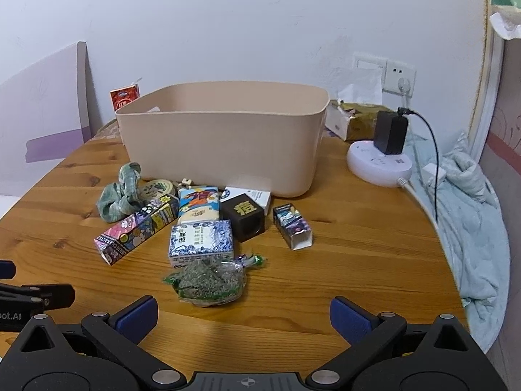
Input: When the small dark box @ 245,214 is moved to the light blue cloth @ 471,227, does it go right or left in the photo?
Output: Right
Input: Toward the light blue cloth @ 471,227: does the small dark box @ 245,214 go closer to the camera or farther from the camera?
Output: Farther
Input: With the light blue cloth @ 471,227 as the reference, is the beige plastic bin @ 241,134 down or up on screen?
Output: Up
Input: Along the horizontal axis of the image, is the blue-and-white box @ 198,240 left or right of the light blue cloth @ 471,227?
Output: Left
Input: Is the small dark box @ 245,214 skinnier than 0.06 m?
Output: Yes
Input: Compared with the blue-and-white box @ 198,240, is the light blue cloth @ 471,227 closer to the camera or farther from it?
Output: Farther
